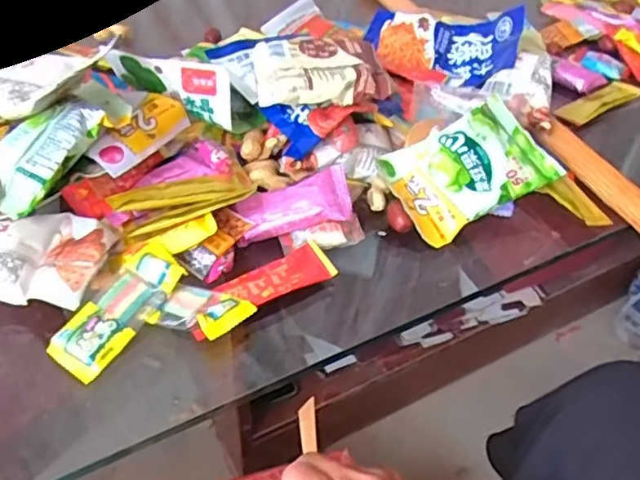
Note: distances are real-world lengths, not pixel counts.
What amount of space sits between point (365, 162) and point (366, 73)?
0.233 ft

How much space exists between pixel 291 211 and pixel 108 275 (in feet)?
0.448

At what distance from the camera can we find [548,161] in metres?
0.493

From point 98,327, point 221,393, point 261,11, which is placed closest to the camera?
point 98,327

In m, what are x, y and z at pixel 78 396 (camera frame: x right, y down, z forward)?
(-0.325, 0.210, 0.819)

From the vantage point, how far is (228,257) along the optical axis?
434mm

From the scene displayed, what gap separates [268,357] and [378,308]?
36.7cm

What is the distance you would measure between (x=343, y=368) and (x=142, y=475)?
30.1cm

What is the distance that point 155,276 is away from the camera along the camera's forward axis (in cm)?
40.9

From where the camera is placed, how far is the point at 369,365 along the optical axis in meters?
0.807

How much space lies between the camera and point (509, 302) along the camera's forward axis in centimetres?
88.9

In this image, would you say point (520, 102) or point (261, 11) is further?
point (261, 11)

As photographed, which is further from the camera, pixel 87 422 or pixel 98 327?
pixel 87 422

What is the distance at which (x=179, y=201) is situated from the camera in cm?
44.1

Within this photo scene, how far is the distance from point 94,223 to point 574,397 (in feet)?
1.172

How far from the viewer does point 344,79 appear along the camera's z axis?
48.0 cm

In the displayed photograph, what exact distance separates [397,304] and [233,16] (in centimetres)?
101.1

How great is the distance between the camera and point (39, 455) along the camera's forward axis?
802 millimetres

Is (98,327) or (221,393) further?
(221,393)

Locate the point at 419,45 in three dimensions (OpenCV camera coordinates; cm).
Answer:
(10.2, -19.9, 62.4)

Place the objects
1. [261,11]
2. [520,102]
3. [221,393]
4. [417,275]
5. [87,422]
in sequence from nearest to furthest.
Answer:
[520,102] < [87,422] < [221,393] < [261,11] < [417,275]

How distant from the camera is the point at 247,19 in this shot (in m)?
1.042

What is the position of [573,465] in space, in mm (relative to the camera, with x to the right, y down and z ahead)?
(161, 144, 388)
